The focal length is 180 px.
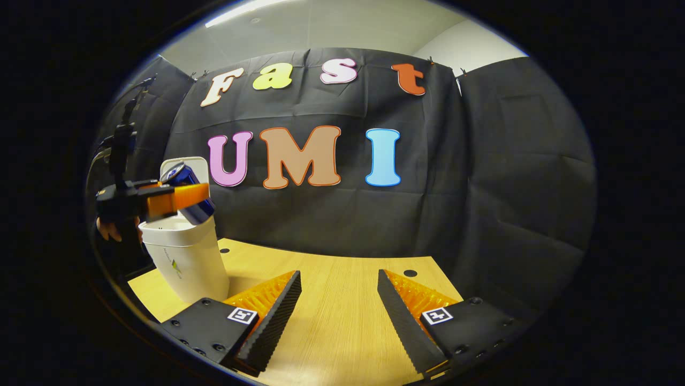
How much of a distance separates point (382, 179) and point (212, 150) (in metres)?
0.86

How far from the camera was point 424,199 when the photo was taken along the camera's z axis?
708mm

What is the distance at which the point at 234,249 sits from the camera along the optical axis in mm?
736

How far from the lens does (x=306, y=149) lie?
2.303 feet

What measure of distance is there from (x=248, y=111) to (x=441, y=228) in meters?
1.15

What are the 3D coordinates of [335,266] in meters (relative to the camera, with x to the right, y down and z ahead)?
(-0.001, 0.249, 0.649)

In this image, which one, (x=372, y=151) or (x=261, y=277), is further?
(x=372, y=151)

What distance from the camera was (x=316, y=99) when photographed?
0.65 metres

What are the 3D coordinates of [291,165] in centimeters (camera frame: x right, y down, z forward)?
(-19.2, -21.6, 72.1)

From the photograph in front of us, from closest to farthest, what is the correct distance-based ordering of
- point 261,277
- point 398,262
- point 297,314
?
point 297,314 < point 261,277 < point 398,262

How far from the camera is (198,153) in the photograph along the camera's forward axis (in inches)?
27.54

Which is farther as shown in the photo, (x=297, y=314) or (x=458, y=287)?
(x=458, y=287)

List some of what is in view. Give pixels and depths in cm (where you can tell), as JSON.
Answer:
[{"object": "wooden worktop", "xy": [331, 322], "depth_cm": 35.2}, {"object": "white garbage bin", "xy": [187, 257]}]

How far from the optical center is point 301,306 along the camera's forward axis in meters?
0.41

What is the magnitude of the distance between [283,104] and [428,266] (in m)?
1.04

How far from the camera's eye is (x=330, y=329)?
1.063 feet

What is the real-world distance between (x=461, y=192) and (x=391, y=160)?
0.39 metres

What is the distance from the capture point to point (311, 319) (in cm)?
35.8
